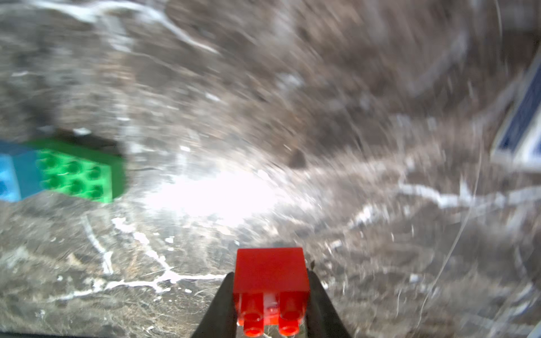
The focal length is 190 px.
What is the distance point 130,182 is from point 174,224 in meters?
0.052

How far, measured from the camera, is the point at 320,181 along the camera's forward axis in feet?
0.526

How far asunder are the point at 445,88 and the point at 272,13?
0.128m

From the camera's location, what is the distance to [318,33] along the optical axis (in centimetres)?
12.4

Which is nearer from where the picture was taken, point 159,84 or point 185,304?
point 159,84

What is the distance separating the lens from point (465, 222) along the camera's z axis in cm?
17.0

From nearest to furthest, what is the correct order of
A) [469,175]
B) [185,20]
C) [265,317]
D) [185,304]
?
[265,317]
[185,20]
[469,175]
[185,304]

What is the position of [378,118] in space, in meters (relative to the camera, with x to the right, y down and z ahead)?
(0.083, -0.038, 0.141)

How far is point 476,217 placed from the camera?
0.549ft

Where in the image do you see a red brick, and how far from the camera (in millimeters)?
(271,275), 81 millimeters

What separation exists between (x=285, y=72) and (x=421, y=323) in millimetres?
295

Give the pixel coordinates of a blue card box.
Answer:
(523, 117)

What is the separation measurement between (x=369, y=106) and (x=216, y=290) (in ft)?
0.737

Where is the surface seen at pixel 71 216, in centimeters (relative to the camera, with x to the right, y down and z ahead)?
(-19.0, 3.8, 18.3)

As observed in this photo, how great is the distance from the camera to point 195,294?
0.706ft

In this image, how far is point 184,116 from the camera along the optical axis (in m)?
0.146

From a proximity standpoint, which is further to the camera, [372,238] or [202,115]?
[372,238]

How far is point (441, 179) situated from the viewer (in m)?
0.156

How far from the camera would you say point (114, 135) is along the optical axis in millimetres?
153
